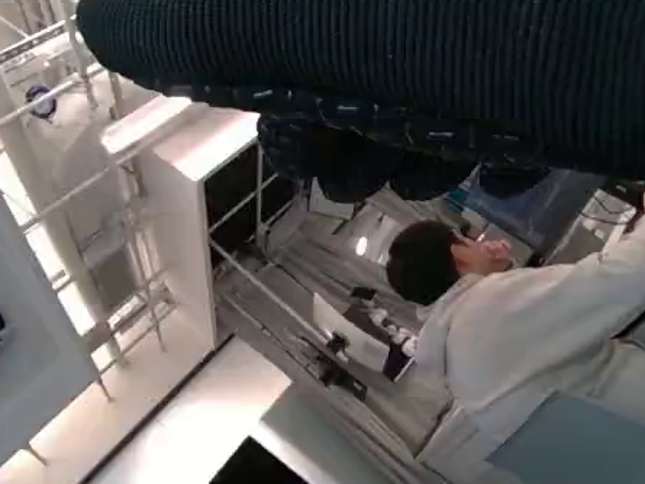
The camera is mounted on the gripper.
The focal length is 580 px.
### Depth comparison between pixel (470, 286) and pixel (180, 73): which is farther? Answer in a sentence.
Between pixel (470, 286) and pixel (180, 73), the more distant from the lens is pixel (470, 286).

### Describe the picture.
A tilted indoor view shows a person in a pale top near white rails and panels, with a large black ribbed object across the top.

### Now determine: pixel (445, 328) or the point near (499, 41), which is farther from the camera? Answer in a sentence.
Of pixel (445, 328) and the point near (499, 41), the one farther from the camera is pixel (445, 328).

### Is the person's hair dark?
Yes, the person's hair is dark.

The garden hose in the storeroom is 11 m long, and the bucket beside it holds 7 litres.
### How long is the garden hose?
The garden hose is 11 m long.

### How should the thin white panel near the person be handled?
Gently

